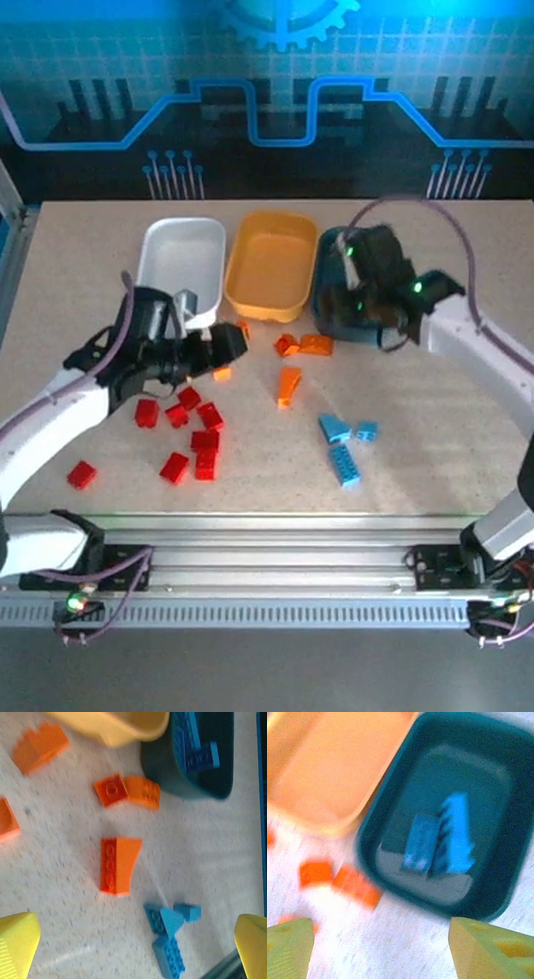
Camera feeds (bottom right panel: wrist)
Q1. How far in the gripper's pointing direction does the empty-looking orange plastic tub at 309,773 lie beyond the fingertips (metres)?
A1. Something like 0.261 m.

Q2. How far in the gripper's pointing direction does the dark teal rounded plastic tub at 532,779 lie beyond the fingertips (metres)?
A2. Something like 0.200 m.

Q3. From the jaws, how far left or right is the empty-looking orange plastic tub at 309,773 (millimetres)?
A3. 100 mm left.

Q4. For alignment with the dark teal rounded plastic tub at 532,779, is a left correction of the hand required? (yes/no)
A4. No

